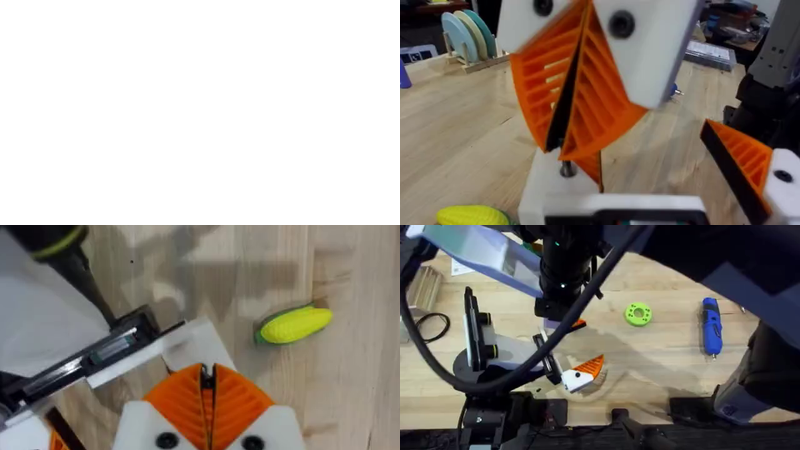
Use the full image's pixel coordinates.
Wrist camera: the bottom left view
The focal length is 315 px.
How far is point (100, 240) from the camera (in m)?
0.354
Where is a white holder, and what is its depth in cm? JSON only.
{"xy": [180, 341], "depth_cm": 20.0}
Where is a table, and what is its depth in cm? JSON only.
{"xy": [354, 426], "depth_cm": 41.7}
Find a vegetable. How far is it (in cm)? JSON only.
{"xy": [293, 323], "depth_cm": 35.2}
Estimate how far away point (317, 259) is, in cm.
36.1
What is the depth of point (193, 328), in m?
0.201
